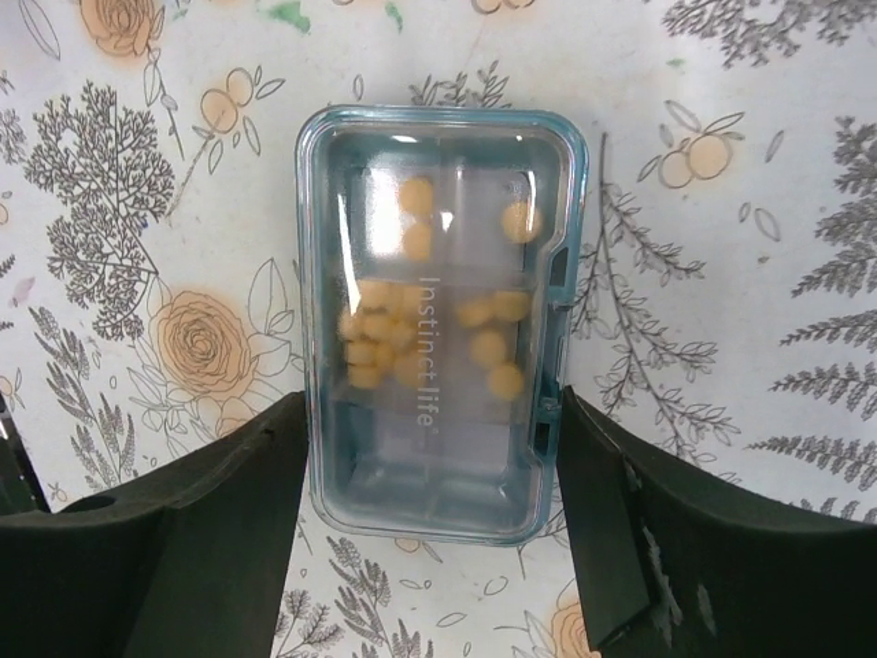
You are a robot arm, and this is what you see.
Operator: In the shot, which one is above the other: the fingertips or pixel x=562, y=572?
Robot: The fingertips
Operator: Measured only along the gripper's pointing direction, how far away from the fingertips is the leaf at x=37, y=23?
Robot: Approx. 98mm
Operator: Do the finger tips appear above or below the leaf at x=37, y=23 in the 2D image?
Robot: Below
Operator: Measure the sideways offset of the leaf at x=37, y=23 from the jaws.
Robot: 123mm to the left
